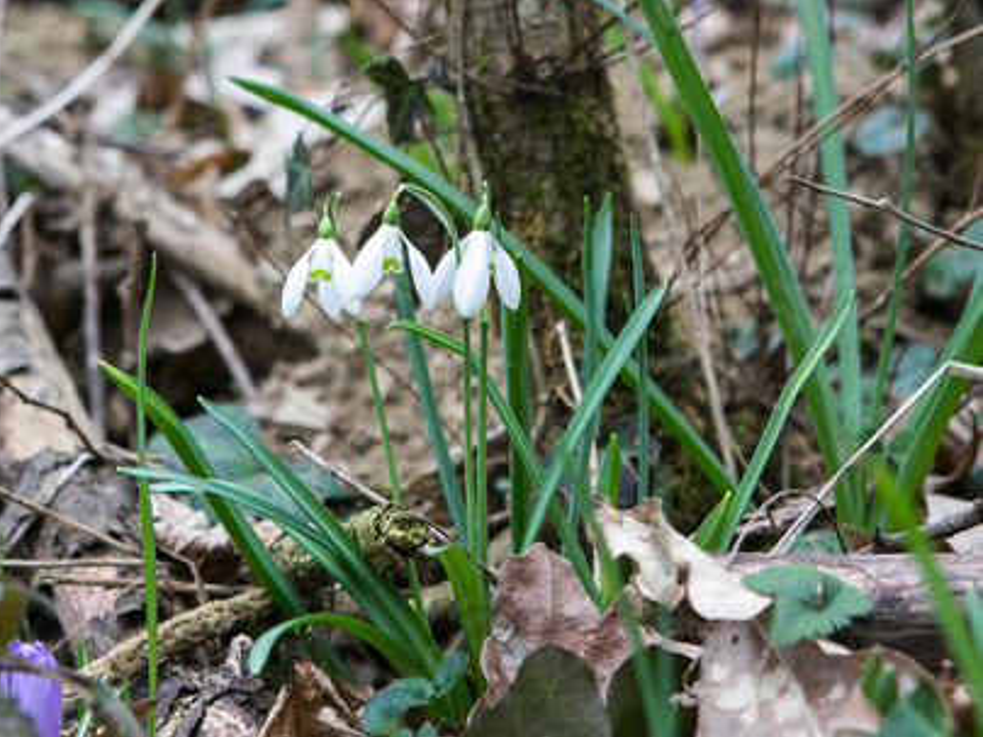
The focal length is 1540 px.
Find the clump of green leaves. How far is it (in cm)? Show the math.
Position in the image: (806, 602)
Edge pixels: (743, 582), (867, 611)
Size in pixels = √((867 - 743)² + (611 - 582)²) = 127 px
Physical size ≈ 3.4 cm
Distance = focal length · physical size / size in pixels = 1540 · 3.4 / 127 = 41.2 cm
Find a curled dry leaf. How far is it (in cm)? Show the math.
Position in the image: (784, 692)
Edge pixels: (697, 689), (925, 677)
Size in pixels = √((925 - 697)² + (689 - 677)²) = 228 px
Physical size ≈ 6.3 cm
Distance = focal length · physical size / size in pixels = 1540 · 6.3 / 228 = 42.6 cm
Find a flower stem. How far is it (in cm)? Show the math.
Position in the image: (388, 456)
Edge pixels: (358, 317), (427, 626)
Size in pixels = √((427 - 358)² + (626 - 317)²) = 317 px
Physical size ≈ 10.1 cm
Distance = focal length · physical size / size in pixels = 1540 · 10.1 / 317 = 49.1 cm
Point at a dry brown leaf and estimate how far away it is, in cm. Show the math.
Position in the image: (675, 565)
Edge pixels: (597, 512), (755, 616)
Size in pixels = √((755 - 597)² + (616 - 512)²) = 189 px
Physical size ≈ 5.5 cm
Distance = focal length · physical size / size in pixels = 1540 · 5.5 / 189 = 44.8 cm
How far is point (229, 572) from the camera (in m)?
0.579
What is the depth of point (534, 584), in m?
0.475
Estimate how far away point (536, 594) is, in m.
0.475
